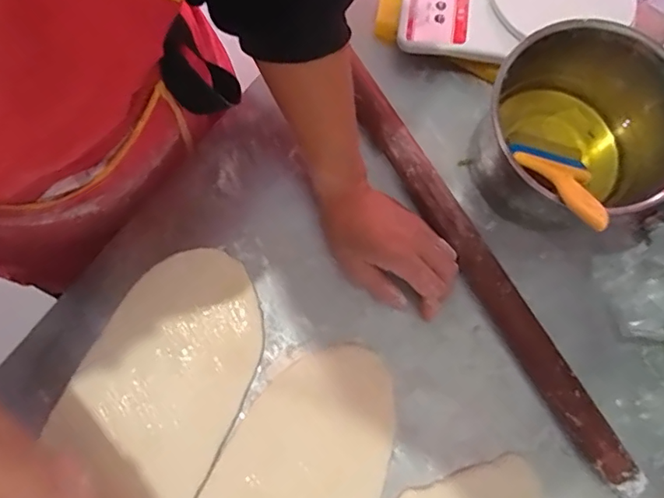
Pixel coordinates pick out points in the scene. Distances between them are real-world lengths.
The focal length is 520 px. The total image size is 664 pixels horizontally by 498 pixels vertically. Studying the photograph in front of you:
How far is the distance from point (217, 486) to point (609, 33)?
0.489m

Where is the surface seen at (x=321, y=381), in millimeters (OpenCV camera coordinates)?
(-9, 115, 456)

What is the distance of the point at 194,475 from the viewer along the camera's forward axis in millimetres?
444

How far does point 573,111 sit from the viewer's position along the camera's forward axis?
1.565 feet

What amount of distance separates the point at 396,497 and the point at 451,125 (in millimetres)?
338

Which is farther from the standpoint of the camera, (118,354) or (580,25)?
(118,354)

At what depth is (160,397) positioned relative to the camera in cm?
45.0

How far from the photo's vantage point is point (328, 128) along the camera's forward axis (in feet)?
1.322

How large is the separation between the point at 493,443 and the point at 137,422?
0.992ft

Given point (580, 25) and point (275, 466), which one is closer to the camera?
point (580, 25)

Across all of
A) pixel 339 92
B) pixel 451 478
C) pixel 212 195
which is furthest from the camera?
pixel 212 195

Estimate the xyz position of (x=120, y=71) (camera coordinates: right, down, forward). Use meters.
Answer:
(-0.112, -0.094, 0.267)

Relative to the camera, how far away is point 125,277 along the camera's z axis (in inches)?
18.69

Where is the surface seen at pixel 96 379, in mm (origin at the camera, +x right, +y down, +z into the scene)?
(-203, 111, 447)

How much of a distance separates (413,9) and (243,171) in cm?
22.6

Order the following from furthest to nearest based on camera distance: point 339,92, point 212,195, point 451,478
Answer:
point 212,195, point 451,478, point 339,92

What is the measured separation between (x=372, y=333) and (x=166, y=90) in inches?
10.91

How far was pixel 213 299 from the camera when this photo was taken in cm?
46.3

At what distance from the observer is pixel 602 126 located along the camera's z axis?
0.470 m

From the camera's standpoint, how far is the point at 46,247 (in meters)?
0.600

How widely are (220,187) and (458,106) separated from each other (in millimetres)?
245

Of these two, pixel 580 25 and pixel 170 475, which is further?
pixel 170 475

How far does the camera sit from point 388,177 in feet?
1.636
